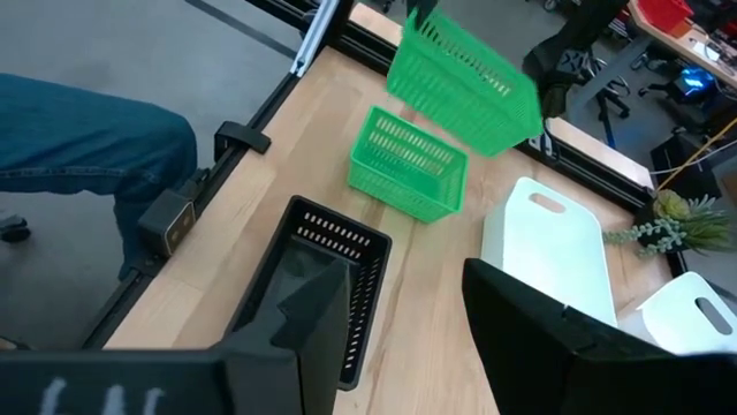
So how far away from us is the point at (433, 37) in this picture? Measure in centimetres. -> It's about 40.1 centimetres away.
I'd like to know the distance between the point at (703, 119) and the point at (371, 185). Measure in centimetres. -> approx 388.9 centimetres
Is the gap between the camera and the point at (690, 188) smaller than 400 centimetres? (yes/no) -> yes
